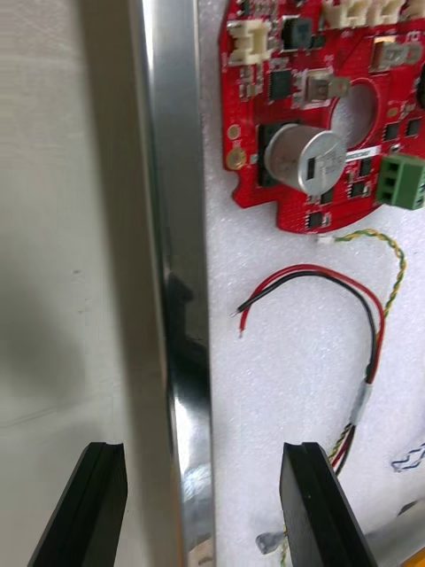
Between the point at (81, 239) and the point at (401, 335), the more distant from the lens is the point at (401, 335).
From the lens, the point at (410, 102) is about 12.4 cm away.
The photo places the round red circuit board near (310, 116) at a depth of 10.9 cm.
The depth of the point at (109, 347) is 10.9 cm.
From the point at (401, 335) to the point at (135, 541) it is 16.1 cm.
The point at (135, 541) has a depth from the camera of 14.5 cm.
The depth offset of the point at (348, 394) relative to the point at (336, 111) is 6.4 cm.
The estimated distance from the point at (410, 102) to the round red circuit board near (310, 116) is 4.5 cm.
